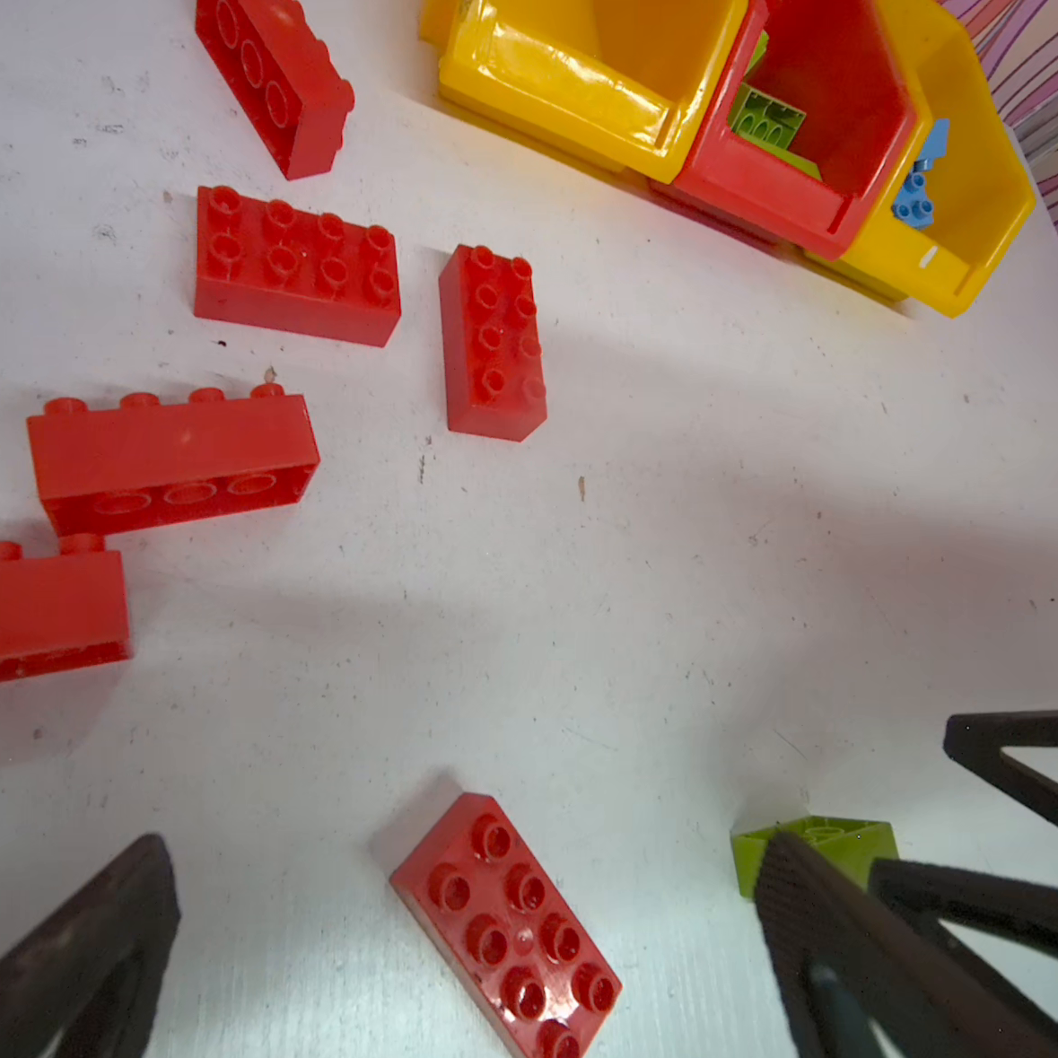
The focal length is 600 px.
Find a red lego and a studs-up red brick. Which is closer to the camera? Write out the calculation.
Red lego: at (475, 887), depth ≈ 16.0 cm
Studs-up red brick: at (295, 271), depth ≈ 18.5 cm
Depths: 16.0 < 18.5
Closer: red lego
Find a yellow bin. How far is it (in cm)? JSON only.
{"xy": [595, 76], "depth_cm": 25.3}
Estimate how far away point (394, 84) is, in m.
0.261
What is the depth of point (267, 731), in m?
0.167
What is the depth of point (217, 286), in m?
0.180
